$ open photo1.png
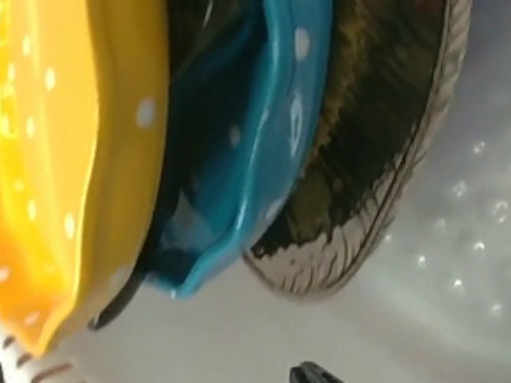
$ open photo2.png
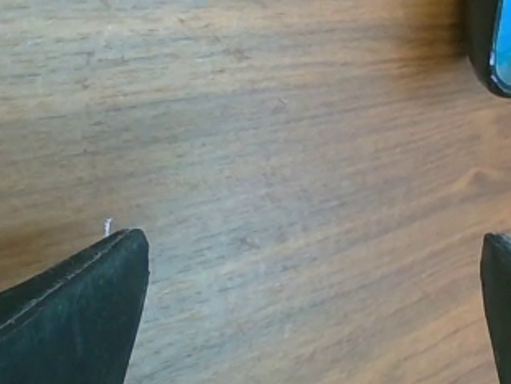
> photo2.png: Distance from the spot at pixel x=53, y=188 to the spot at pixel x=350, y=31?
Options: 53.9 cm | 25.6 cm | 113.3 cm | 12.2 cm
12.2 cm
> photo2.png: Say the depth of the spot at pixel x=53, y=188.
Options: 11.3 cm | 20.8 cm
20.8 cm
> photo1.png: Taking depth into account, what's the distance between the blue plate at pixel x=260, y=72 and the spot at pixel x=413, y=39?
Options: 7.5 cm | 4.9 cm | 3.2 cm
4.9 cm
